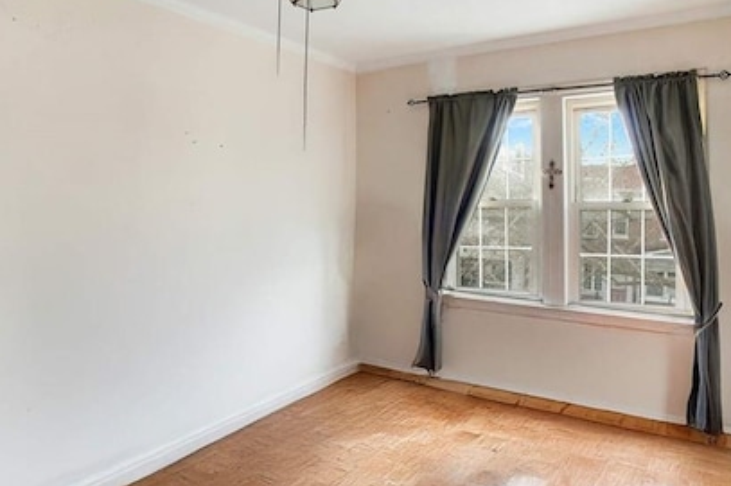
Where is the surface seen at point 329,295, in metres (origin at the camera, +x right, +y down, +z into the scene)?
(-0.27, 0.41, 3.99)

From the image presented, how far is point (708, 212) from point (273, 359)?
277cm

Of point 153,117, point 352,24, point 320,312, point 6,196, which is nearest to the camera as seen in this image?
point 6,196

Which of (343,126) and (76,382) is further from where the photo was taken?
(343,126)

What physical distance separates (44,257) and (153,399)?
91 cm

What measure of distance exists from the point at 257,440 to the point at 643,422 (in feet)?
7.69

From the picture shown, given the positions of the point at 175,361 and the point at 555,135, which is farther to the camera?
the point at 555,135

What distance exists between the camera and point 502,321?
360cm

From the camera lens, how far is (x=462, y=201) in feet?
11.9

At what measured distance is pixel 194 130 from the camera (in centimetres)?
293

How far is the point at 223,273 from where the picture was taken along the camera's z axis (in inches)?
122

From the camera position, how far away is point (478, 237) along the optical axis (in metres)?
3.81

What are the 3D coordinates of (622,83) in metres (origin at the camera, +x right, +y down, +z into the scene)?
(1.53, -0.94, 3.08)

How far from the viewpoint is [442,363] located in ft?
12.6

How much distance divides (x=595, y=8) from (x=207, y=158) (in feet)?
7.61

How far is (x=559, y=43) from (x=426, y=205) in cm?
135

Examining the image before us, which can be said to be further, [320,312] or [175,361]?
[320,312]

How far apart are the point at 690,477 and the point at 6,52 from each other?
362cm

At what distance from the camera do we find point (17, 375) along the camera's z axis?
218 centimetres

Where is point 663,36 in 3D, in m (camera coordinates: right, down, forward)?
(1.74, -1.19, 3.03)

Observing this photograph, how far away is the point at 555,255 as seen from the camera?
3.38 metres

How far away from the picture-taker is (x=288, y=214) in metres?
3.57

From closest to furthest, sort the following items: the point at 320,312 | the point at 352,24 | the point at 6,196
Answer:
the point at 6,196 → the point at 352,24 → the point at 320,312
